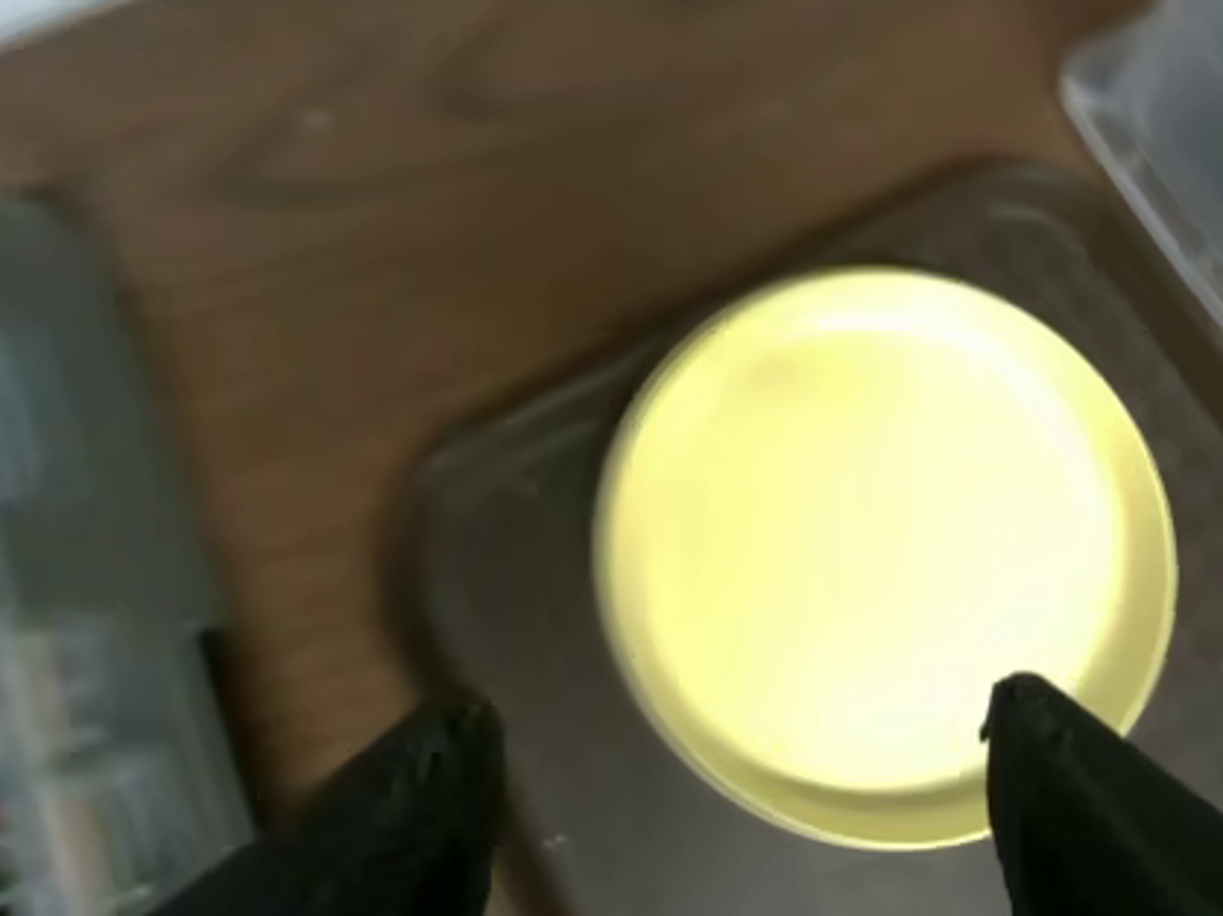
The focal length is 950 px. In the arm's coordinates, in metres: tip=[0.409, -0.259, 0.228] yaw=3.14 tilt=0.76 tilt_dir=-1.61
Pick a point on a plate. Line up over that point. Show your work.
Plate: pixel (879, 551)
Where the gripper would land: (703, 700)
Error right in the image ≈ 0.059 m
Error up in the image ≈ 0.048 m
Image right, in the arm's axes = (cos(yaw), sin(yaw)) = (cos(3.14), sin(3.14)) = (-1.000, 0.002)
Image up, in the arm's axes = (-sin(yaw), cos(yaw)) = (-0.002, -1.000)
Move = error right × image right + error up × image up = 0.059 × (-1.000, 0.002) + 0.048 × (-0.002, -1.000) = (-0.059, -0.048) m
Target = tip + move = (0.409, -0.259) + (-0.059, -0.048) = (0.350, -0.307) m
Length of the move = √((-0.059)² + (-0.048)²) = 0.076 m
Lined up already (within 0.02 m)? 0.076 ≥ 0.02, so no
